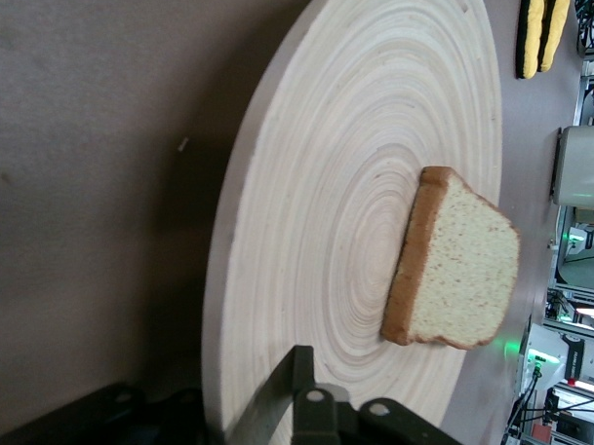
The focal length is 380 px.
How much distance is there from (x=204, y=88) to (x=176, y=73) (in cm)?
1.1

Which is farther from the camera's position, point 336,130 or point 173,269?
point 336,130

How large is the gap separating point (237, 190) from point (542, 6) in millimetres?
620

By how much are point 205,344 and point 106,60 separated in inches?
3.06

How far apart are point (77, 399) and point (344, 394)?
8.2cm

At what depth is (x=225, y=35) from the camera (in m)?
0.128

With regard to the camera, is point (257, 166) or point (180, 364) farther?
point (180, 364)

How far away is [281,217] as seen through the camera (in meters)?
0.123

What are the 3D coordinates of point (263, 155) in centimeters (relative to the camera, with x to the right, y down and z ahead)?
(-0.8, -1.7, 9.6)

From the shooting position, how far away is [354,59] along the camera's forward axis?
0.143 metres

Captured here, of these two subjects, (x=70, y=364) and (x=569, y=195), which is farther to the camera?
(x=569, y=195)

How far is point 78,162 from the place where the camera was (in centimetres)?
9.7

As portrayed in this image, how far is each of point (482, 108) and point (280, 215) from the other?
21.2 centimetres

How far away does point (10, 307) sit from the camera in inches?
3.52

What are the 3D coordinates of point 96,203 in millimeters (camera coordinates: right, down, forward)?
(-54, -5, 102)

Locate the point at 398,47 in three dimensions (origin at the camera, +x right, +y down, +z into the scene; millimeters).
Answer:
(47, -81, 173)

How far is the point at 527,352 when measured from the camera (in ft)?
3.648

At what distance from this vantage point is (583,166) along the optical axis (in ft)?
3.624

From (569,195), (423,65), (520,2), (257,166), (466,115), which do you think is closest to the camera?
(257,166)

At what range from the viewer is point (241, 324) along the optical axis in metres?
0.102

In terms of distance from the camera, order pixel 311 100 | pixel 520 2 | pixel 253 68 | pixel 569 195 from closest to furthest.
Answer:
pixel 311 100 → pixel 253 68 → pixel 520 2 → pixel 569 195

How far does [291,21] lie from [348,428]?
5.93 inches

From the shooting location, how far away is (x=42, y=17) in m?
0.087
